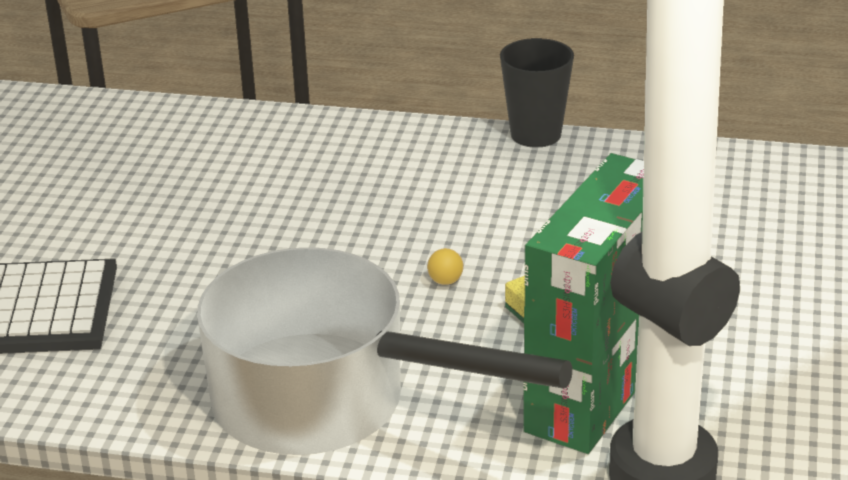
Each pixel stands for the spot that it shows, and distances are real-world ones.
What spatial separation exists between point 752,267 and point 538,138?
0.983 ft

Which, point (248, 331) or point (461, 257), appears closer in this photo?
point (248, 331)

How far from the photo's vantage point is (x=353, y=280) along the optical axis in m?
1.501

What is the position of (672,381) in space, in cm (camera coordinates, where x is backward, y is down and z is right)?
(-129.2, 10.7, 18.8)

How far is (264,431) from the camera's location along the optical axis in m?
1.406

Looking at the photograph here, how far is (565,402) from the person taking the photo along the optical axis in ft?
4.552

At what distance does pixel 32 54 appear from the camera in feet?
12.626

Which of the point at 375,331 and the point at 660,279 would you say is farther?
the point at 375,331

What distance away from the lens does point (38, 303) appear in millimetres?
1575

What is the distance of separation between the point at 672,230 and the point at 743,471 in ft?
0.883

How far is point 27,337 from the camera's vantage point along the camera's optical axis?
1.537 meters

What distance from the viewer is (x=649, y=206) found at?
3.998ft

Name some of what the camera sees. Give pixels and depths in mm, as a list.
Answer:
- box (583, 307): 1326 mm
- cup (536, 89): 1770 mm

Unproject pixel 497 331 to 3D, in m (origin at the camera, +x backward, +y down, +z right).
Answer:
(-1.549, 0.083, 0.067)

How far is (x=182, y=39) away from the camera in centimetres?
389.1

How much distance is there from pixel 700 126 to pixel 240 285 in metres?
0.491

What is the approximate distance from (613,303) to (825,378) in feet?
0.795

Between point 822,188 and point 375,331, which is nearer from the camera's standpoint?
point 375,331
